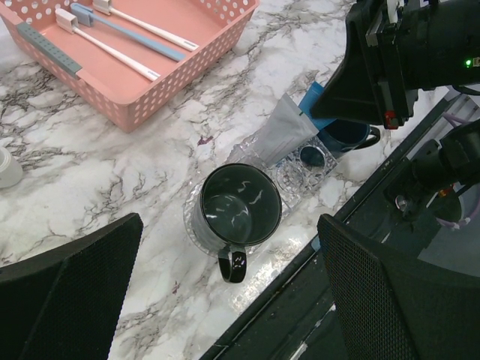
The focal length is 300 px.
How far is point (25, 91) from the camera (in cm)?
36.9
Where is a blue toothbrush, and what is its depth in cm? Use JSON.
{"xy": [85, 15], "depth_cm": 41.3}
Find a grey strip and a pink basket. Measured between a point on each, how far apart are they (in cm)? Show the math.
Grey strip: at (27, 31), depth: about 31.0 cm
Pink basket: at (73, 65), depth: about 31.1 cm
Difference in the image plane: about 6.0 cm
Depth difference = 31.1 - 31.0 = 0.1 cm
Distance = sqrt(difference in the image plane^2 + depth difference^2) = sqrt(6.0^2 + 0.1^2) = 6.0 cm
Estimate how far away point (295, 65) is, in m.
0.546
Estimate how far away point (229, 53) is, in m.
0.502
